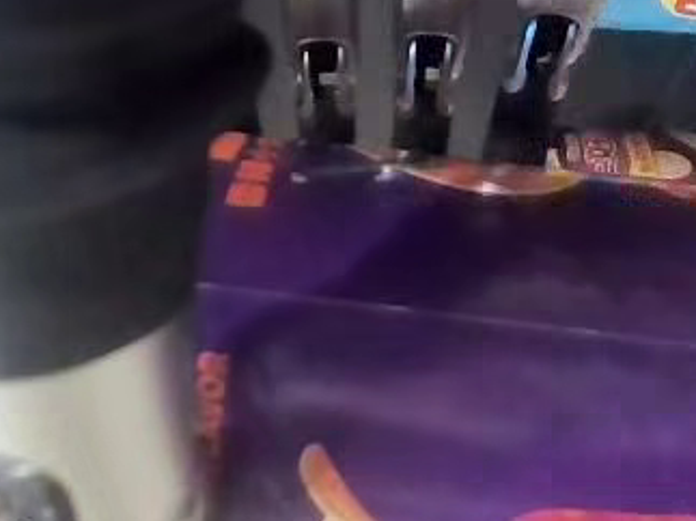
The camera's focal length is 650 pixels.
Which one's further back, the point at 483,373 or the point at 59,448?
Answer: the point at 483,373
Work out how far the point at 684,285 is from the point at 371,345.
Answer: 45 millimeters
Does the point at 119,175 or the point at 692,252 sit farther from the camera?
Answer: the point at 692,252
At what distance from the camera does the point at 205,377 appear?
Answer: 89 millimeters
